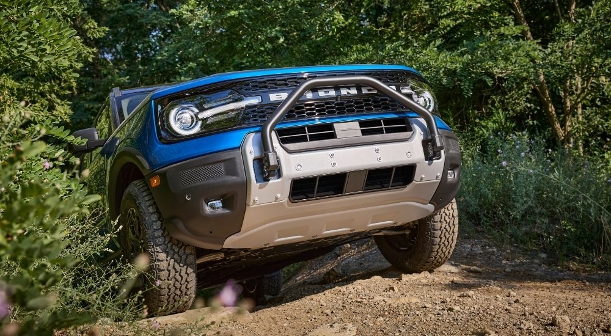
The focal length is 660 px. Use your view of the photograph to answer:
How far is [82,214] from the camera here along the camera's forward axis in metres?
3.55

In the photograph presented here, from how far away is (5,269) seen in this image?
112 inches

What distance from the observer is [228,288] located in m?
4.18

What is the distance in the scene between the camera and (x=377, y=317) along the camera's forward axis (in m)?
3.50

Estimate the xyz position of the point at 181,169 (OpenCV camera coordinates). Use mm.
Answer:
(-606, 7, 3254)

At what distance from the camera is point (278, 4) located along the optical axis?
8.94 m

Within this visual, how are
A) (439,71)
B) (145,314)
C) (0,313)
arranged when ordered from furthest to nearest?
(439,71)
(145,314)
(0,313)

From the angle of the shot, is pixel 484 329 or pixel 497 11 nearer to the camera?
pixel 484 329

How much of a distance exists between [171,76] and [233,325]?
1279cm

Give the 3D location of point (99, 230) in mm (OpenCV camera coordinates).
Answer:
(-1708, 520, 5516)

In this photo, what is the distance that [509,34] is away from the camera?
8.34 meters

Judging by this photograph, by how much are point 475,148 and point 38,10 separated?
567 cm

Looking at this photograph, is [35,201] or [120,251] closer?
[35,201]

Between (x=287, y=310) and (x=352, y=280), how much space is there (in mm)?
1116

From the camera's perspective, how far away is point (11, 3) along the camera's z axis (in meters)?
3.74

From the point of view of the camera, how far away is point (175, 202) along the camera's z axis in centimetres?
329

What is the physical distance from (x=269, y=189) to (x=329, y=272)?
85.3 inches

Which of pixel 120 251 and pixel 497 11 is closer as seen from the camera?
pixel 120 251

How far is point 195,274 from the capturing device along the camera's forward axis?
3586mm

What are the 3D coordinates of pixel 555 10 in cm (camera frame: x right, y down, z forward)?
(372, -234, 986)

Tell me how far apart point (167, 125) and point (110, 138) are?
3.93ft

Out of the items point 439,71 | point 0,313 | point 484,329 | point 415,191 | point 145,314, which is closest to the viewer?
point 0,313

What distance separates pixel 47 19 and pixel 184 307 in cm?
220
